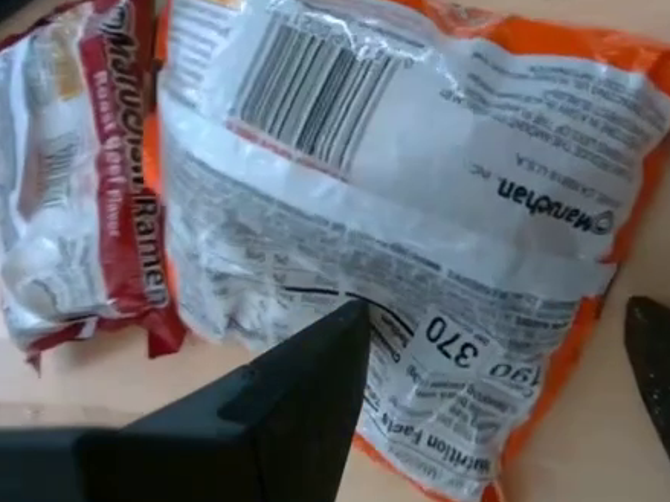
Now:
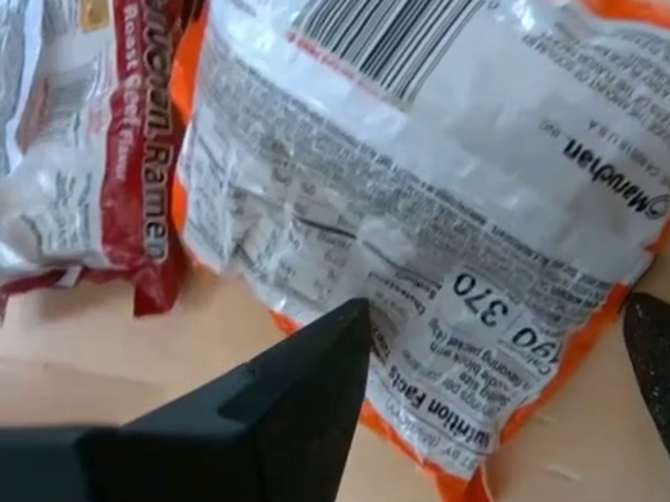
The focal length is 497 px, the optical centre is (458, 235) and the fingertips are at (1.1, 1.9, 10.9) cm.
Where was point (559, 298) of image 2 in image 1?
[525, 327]
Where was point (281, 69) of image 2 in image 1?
[227, 158]
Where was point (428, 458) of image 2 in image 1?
[434, 490]
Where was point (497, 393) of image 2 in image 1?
[487, 422]
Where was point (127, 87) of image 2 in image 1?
[108, 149]
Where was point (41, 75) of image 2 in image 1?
[32, 146]
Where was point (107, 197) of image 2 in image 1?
[105, 254]
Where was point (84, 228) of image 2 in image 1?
[89, 284]
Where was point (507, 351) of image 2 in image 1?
[489, 382]
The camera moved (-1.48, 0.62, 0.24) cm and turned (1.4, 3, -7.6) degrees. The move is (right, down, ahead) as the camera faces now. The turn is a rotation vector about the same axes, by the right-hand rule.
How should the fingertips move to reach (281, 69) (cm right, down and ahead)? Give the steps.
Same point in image 1: (227, 158)
Lens distortion: small
Corrected for the turn = (227, 158) rotated by (-1.4, -3, 7.6) degrees = (208, 136)
Parallax in x = 208 - 281 = -73 px
Pixels from centre = 208 - 458 = -250 px
Depth = (focal length * move right - pixels from centre * move ahead) / parallax = (497 * (-1.48) - (-250) * 0.24) / (-73) = (-735.56 - (-60)) / (-73) = -675.56 / (-73) = 9.3 cm
Right of the camera = (x - centre x) * depth / focal length = (281 - 458) * 9.3 / 497 = -3.3 cm
Down from the camera = (y - centre y) * depth / focal length = (69 - 235) * 9.3 / 497 = -3.1 cm
Offset = (right, down, depth) - fingertips = (-3.3, -3.1, 9.3) - (1.1, 1.9, 10.9) = (-4.4, -5.0, -1.6) cm
Between the fingers? no
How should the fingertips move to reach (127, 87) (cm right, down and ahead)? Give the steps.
Same point in image 1: (108, 149)
Lens distortion: small
Corrected for the turn = (108, 149) rotated by (-1.4, -3, 7.6) degrees = (84, 110)
Parallax in x = 84 - 127 = -43 px
Pixels from centre = 84 - 458 = -374 px
Depth = (focal length * move right - pixels from centre * move ahead) / parallax = (497 * (-1.48) - (-374) * 0.24) / (-43) = (-735.56 - (-89.76)) / (-43) = -645.8 / (-43) = 15.0 cm
Right of the camera = (x - centre x) * depth / focal length = (127 - 458) * 15.0 / 497 = -10.0 cm
Down from the camera = (y - centre y) * depth / focal length = (87 - 235) * 15.0 / 497 = -4.5 cm
Offset = (right, down, depth) - fingertips = (-10.0, -4.5, 15.0) - (1.1, 1.9, 10.9) = (-11.1, -6.4, 4.1) cm
Between the fingers? no
